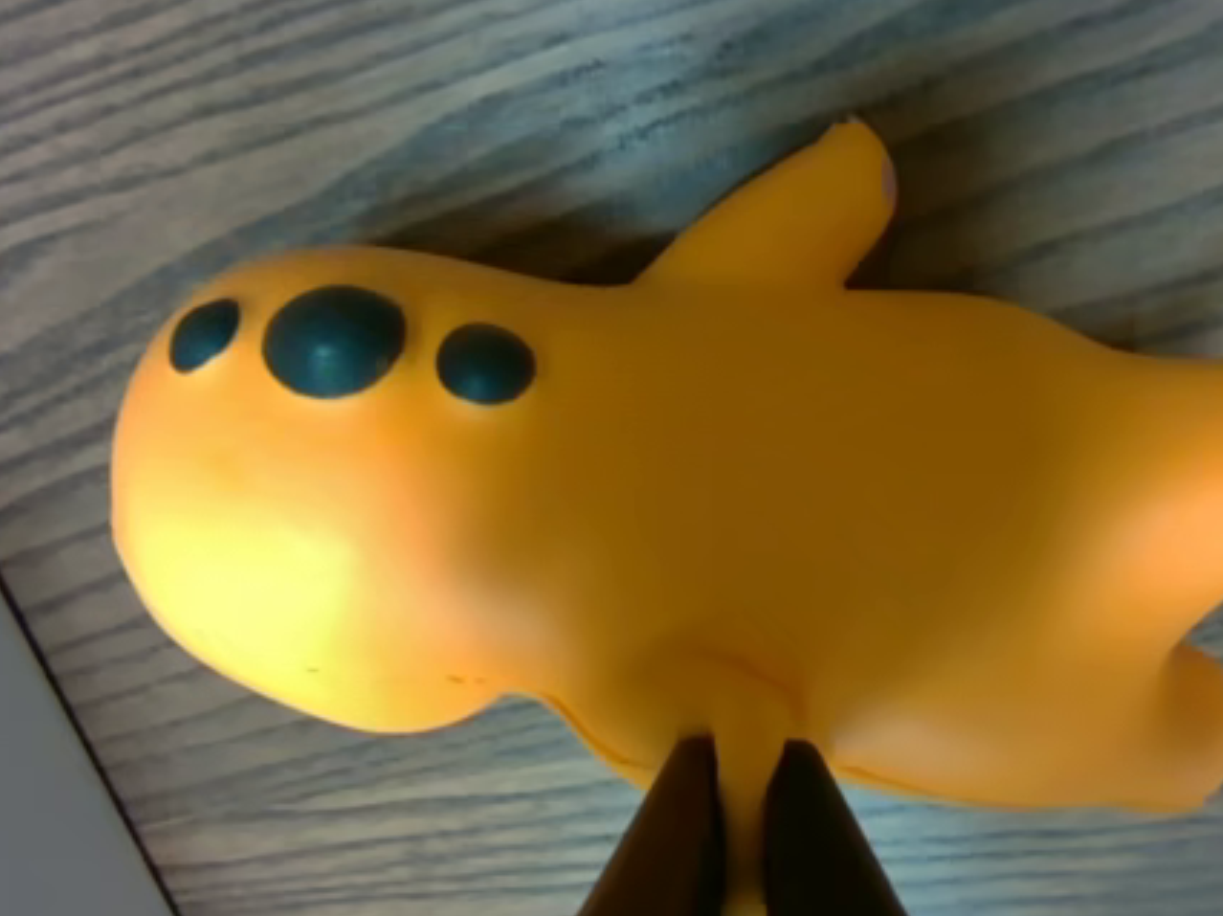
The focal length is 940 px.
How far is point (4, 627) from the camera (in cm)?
18.0
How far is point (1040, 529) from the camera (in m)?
0.116
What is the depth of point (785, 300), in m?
0.122
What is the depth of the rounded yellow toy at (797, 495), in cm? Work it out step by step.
True size ≈ 13.5 cm
Edges: (195, 298), (1191, 625)
Apparent size = √((1191 − 195)² + (625 − 298)²) = 1048 px
Depth = focal length × true size / apparent size = 940 × 13.5 / 1048 = 12.1 cm
